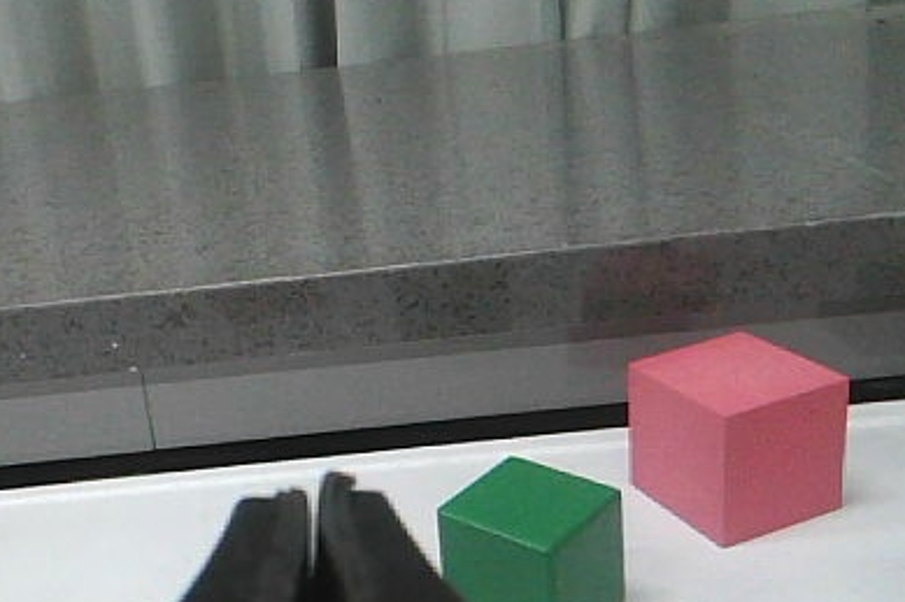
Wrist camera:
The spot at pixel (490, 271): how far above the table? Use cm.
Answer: 9.0 centimeters.
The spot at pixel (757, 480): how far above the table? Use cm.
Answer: 2.7 centimeters.
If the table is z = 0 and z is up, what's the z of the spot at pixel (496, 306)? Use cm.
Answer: 7.2 centimeters.
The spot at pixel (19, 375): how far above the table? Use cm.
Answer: 6.1 centimeters.
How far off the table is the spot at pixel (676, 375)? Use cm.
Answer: 6.0 centimeters.
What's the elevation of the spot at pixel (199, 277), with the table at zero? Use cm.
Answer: 9.6 centimeters.
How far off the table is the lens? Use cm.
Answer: 27.8 centimeters.
